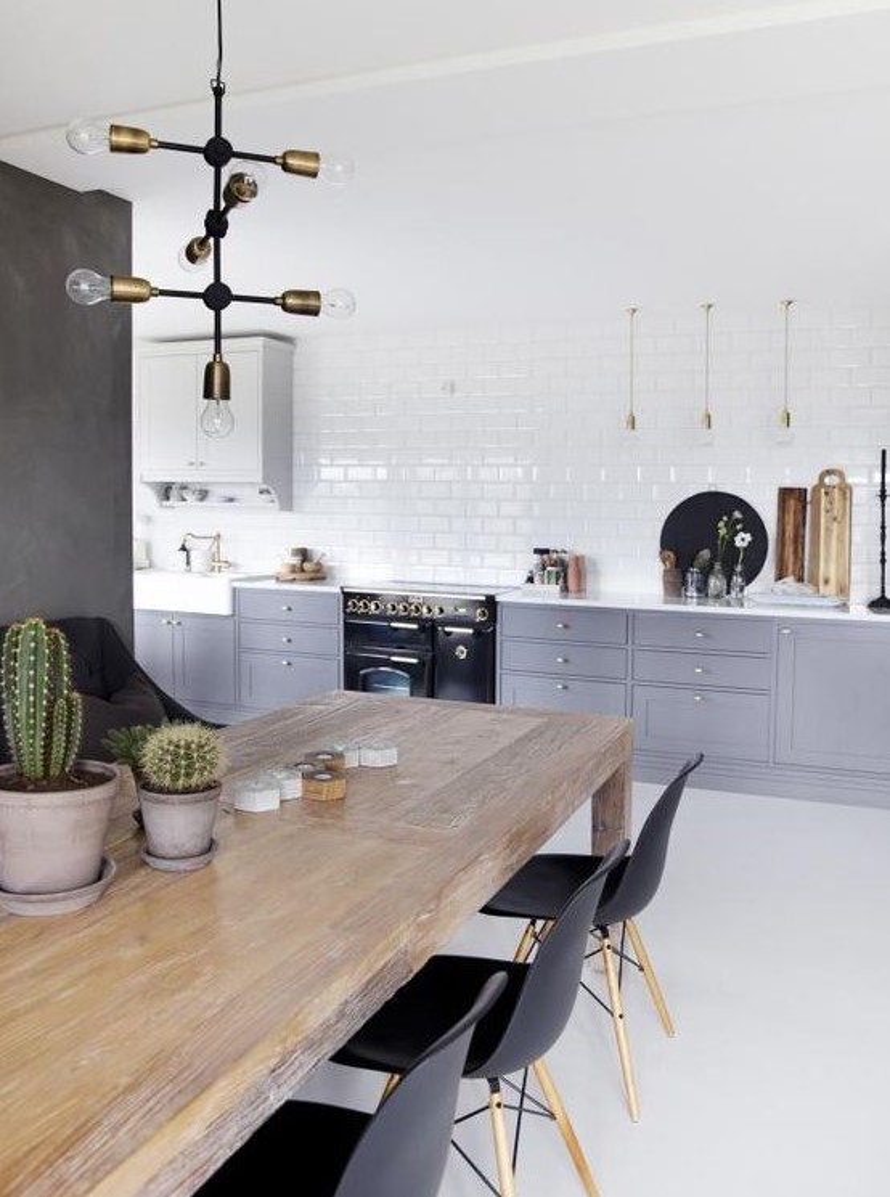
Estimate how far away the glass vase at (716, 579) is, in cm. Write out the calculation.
Edge pixels: (717, 561), (716, 602)
Real size ≈ 24.5 cm
Apparent size = √((717 - 716)² + (602 - 561)²) = 41 px
Focal length ≈ 1100 px
Depth = focal length × real size / apparent size = 1100 × 24.5 / 41 = 657.3 cm
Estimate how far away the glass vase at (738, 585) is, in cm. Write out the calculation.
Edge pixels: (740, 565), (735, 605)
Real size ≈ 23.7 cm
Apparent size = √((740 - 735)² + (605 - 565)²) = 40 px
Depth = focal length × real size / apparent size = 1100 × 23.7 / 40 = 651.8 cm
